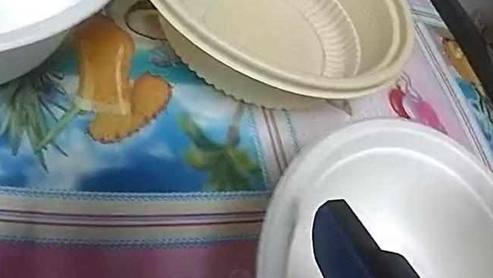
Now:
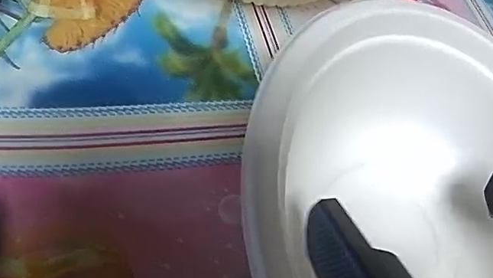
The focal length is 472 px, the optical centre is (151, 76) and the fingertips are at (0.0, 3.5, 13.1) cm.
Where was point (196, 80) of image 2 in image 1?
[213, 172]
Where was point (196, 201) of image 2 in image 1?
[212, 274]
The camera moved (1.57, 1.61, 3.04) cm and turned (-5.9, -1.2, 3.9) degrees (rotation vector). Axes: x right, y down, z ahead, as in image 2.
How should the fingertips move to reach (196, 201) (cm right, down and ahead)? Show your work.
In image 1: (212, 274)
Lens distortion: too large to triangulate
Estimated depth: about 12.8 cm
Right of the camera = (x - centre x) * depth / focal length = (196 - 151) * 12.8 / 472 = 1.2 cm
Down from the camera = (y - centre y) * depth / focal length = (201 - 76) * 12.8 / 472 = 3.4 cm
Offset = (right, down, depth) - fingertips = (1.2, 3.4, 12.8) - (0.0, 3.5, 13.1) = (1.2, -0.1, -0.3) cm
Between the fingers? yes
